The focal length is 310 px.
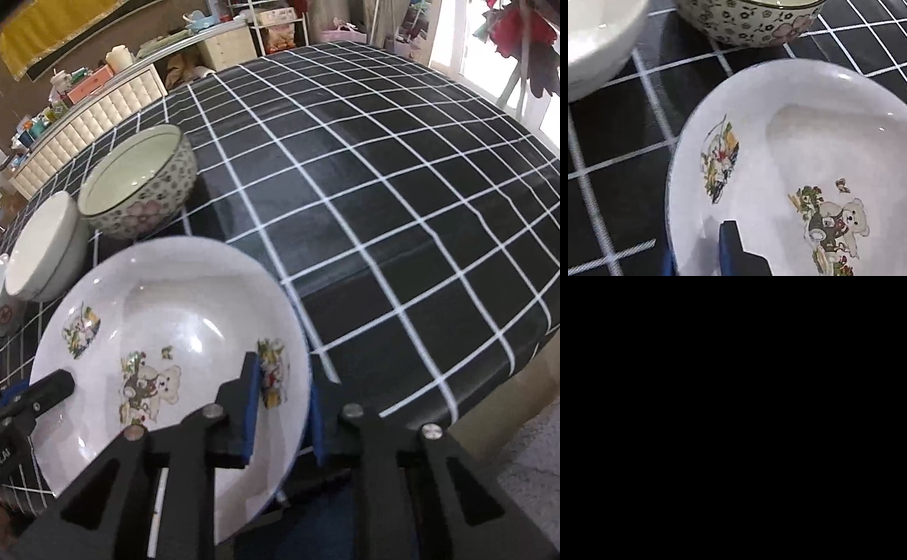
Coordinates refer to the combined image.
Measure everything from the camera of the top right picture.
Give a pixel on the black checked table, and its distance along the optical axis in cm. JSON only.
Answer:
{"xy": [570, 172], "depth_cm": 14.3}

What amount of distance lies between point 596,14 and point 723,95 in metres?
0.114

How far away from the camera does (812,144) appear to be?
0.528 feet

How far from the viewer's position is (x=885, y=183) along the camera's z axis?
0.547 ft

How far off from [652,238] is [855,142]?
0.122 meters

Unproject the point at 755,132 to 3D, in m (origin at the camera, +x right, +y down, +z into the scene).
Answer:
(0.008, -0.002, 0.145)

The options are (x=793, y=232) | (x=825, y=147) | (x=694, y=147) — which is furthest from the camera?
(x=825, y=147)

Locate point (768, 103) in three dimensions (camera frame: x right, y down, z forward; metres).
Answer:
(0.015, -0.016, 0.147)

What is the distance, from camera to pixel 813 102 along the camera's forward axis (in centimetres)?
15.9

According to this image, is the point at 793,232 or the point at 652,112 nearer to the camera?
the point at 793,232

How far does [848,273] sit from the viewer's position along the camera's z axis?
0.140 meters

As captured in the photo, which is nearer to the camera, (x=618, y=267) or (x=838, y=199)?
(x=618, y=267)

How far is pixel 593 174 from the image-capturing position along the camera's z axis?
14.6 cm

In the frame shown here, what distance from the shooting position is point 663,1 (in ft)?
0.676

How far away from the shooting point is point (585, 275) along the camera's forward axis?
0.126 metres

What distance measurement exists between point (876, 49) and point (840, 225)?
0.549 ft

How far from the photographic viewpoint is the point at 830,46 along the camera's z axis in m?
0.228

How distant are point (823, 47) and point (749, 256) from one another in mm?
180
